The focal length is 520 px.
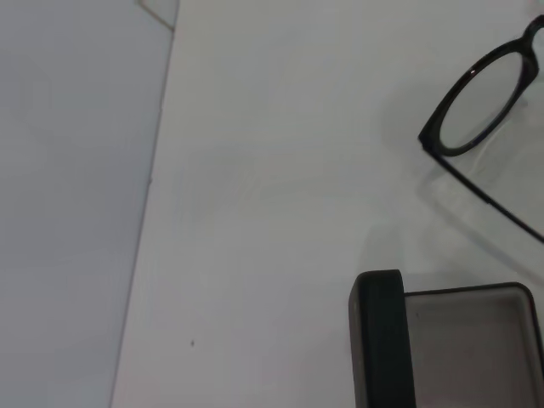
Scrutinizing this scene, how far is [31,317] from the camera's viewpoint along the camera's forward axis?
12.83 inches

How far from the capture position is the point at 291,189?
1.102 ft

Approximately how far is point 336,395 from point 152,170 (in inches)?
9.11

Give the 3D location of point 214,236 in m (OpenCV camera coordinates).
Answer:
(-0.036, 0.021, 0.362)

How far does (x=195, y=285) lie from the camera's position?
0.358 metres

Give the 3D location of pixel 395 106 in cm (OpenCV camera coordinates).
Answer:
(7.7, -6.0, 31.1)

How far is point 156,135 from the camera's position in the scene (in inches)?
16.85

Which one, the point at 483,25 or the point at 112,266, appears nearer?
the point at 483,25

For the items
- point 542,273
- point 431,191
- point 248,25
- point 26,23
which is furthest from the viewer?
point 248,25

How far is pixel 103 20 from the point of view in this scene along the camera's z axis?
39.1cm

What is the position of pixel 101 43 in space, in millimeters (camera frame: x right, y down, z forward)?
(-122, -121, 388)

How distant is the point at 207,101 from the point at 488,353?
269mm

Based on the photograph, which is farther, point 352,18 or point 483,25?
point 352,18

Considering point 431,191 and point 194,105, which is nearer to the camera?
point 431,191

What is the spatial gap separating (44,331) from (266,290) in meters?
0.144

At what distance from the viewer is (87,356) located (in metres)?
0.358

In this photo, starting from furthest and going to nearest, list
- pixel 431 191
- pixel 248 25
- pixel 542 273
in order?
pixel 248 25, pixel 431 191, pixel 542 273

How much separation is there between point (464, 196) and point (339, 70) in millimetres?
124

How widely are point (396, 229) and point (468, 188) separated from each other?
0.141ft

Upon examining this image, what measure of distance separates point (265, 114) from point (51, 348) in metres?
0.212

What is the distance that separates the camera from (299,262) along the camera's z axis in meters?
0.316

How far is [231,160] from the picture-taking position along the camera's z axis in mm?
374

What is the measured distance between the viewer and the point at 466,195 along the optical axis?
271 mm
